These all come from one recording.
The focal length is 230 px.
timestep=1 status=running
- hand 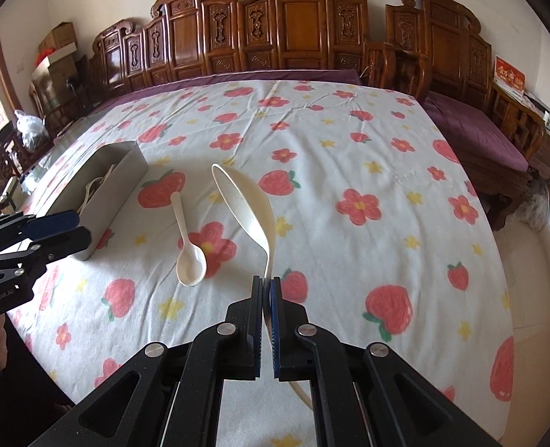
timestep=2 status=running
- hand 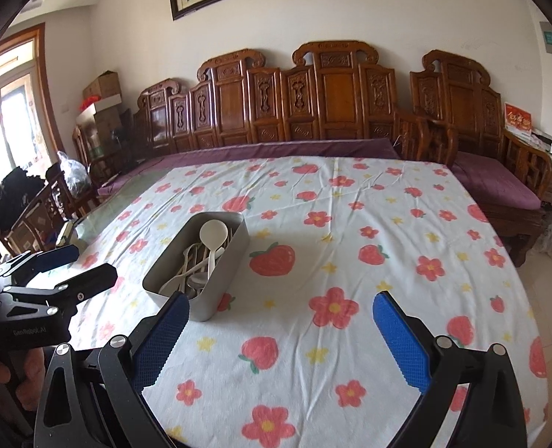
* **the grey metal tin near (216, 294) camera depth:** 31.6 centimetres
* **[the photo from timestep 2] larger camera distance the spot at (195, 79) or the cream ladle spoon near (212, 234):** the spot at (195, 79)
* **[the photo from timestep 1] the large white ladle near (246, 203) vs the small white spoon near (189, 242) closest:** the large white ladle
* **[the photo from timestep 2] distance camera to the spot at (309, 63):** 113.8 centimetres
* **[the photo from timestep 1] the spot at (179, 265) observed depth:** 22.6 centimetres
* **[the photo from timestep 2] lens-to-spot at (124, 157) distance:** 160.4 centimetres
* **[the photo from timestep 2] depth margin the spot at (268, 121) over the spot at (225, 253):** 100.8 centimetres
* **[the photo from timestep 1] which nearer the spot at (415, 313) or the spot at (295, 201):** the spot at (415, 313)
